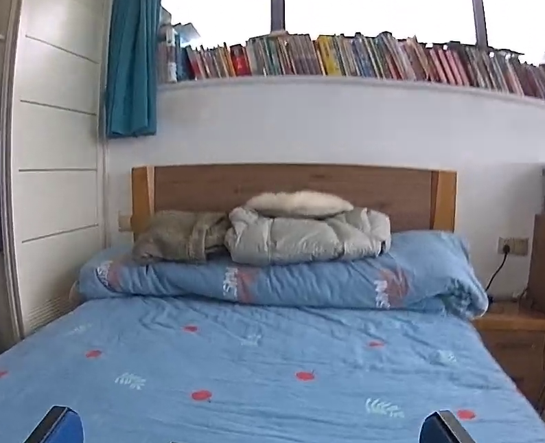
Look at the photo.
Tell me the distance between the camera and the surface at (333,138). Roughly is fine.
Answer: around 2.0 m
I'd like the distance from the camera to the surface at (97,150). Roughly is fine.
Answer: around 2.1 m
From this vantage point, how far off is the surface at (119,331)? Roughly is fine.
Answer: around 1.2 m
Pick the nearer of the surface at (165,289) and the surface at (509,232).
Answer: the surface at (165,289)
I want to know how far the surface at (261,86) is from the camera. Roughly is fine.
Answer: around 2.0 m
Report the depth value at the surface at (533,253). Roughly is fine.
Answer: around 1.8 m
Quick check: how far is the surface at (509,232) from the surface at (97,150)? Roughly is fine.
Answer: around 2.2 m
